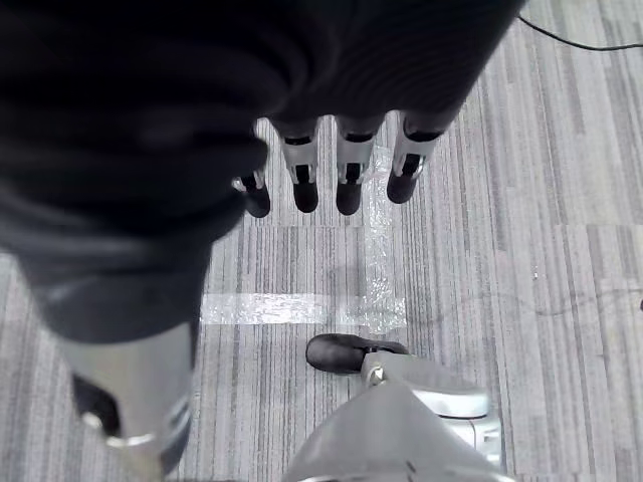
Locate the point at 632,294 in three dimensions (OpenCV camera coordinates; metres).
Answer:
(0.663, 0.075, 0.640)

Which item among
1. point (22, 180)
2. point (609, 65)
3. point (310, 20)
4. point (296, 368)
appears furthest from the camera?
point (609, 65)

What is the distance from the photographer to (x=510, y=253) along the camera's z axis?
647mm

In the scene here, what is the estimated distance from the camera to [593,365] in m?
0.615

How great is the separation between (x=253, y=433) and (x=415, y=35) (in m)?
0.621

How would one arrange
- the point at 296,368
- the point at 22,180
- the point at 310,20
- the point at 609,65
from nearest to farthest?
1. the point at 22,180
2. the point at 310,20
3. the point at 296,368
4. the point at 609,65

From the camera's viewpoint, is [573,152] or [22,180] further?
[573,152]

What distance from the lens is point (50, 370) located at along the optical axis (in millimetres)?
562

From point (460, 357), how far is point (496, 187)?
0.363 meters

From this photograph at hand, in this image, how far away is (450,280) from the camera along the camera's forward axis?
0.634 meters

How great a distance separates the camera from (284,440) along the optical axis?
55.9cm

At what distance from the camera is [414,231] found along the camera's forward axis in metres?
0.650

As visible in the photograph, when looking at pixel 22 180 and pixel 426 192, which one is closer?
pixel 22 180

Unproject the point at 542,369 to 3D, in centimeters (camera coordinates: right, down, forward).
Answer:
(45.1, 21.3, 60.9)

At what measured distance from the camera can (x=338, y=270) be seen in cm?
60.0

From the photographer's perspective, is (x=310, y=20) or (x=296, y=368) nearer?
(x=310, y=20)

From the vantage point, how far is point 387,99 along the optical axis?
0.080 meters

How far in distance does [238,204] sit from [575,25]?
111.7 cm

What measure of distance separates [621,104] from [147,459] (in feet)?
3.520

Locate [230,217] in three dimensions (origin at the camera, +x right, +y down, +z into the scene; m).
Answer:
(-0.015, -0.008, 0.064)

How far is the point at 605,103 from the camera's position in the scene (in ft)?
2.347

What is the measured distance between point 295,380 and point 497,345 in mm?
392

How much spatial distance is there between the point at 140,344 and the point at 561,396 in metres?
0.785
